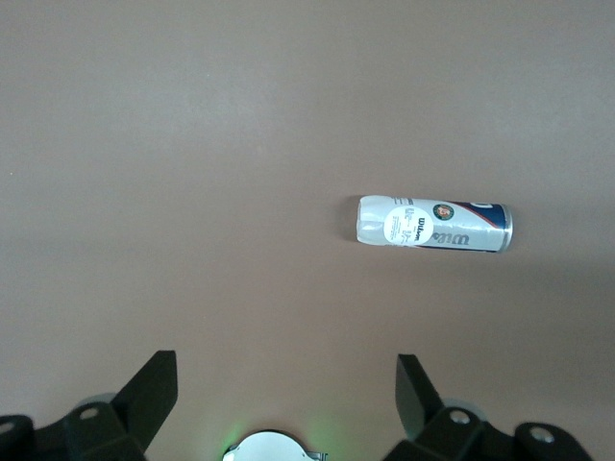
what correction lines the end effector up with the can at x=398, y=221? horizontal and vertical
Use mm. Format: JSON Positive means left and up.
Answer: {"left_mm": -135, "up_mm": 49}
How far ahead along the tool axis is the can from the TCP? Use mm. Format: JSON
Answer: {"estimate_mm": 373}
